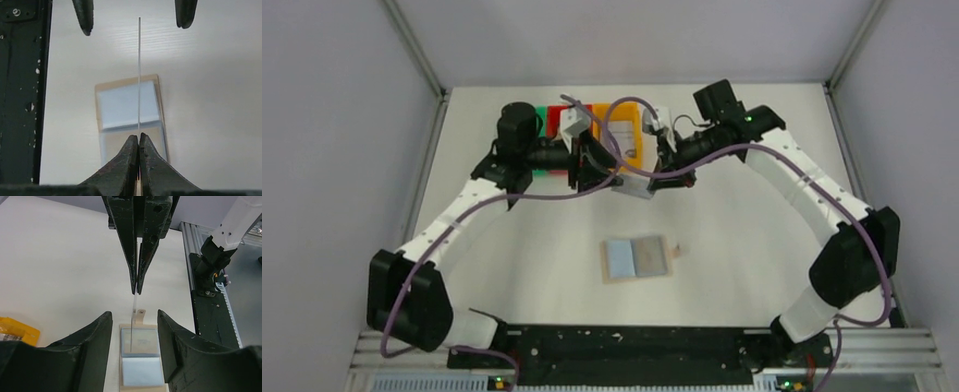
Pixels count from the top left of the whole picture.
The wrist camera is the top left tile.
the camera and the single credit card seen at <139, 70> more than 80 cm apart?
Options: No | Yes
No
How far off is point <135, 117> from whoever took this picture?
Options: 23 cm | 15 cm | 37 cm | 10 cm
37 cm
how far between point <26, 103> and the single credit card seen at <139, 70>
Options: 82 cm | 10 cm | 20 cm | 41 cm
20 cm
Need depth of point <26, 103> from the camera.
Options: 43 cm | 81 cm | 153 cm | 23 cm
43 cm
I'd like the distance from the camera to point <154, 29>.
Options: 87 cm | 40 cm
40 cm
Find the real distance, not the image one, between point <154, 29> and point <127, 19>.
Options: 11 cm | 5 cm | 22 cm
5 cm
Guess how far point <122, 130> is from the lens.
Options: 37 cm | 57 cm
37 cm
